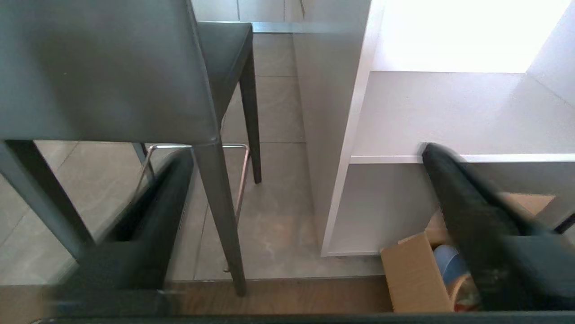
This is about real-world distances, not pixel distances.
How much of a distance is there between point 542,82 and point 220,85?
831 millimetres

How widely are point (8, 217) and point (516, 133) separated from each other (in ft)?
4.941

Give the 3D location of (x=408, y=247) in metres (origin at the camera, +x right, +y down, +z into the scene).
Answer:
(0.293, 0.210, 0.718)

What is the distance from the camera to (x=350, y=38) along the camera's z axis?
17.85 inches

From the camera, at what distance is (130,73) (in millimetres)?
361

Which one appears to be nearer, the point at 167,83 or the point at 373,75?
the point at 167,83

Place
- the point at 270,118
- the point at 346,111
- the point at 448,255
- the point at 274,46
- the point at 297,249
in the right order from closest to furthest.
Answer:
the point at 346,111
the point at 448,255
the point at 297,249
the point at 270,118
the point at 274,46

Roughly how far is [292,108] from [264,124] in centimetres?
18.8

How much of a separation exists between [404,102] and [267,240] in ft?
1.921

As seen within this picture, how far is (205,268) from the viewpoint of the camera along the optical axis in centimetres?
87.0

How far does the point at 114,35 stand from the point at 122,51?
19 mm

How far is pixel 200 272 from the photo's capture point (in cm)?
86.3

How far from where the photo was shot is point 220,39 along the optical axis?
0.631 metres

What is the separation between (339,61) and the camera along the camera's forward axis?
52.9 centimetres

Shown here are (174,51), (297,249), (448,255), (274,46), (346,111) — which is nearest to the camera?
(174,51)

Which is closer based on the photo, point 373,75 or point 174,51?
point 174,51

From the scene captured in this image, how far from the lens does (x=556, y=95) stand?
2.362 feet

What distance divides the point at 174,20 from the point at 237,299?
730 millimetres

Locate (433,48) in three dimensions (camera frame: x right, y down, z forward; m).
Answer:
(0.375, -0.299, 0.755)

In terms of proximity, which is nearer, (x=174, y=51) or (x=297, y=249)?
(x=174, y=51)

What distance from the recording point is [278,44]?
2.037 m

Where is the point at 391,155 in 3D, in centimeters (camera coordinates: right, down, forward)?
(18.8, -1.4, 54.0)

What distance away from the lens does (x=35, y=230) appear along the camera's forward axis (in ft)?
3.100
